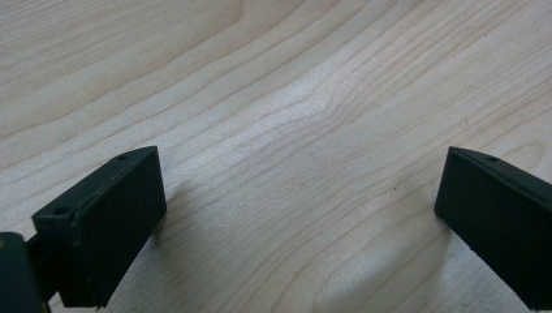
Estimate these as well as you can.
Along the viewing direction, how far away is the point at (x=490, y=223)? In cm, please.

8.4 centimetres

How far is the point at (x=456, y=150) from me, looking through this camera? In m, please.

0.098 metres

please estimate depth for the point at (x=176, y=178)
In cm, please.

14.6 centimetres

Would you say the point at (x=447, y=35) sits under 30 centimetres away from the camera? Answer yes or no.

Yes

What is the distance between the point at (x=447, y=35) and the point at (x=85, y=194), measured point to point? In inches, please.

8.6 inches

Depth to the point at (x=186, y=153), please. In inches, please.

5.9 inches

